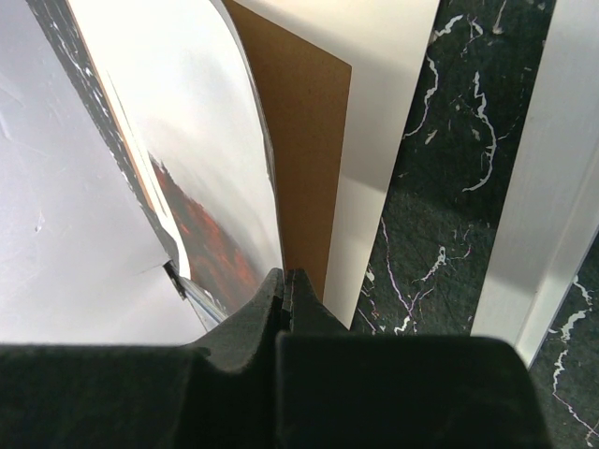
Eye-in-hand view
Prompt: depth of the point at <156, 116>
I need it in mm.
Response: 317

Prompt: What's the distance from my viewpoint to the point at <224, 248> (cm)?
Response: 38.4

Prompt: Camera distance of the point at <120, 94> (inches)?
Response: 14.0

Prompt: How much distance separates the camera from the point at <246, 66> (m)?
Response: 0.182

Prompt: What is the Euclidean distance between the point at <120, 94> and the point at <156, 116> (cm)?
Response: 6.6

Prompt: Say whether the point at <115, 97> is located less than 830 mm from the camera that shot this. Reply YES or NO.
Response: YES

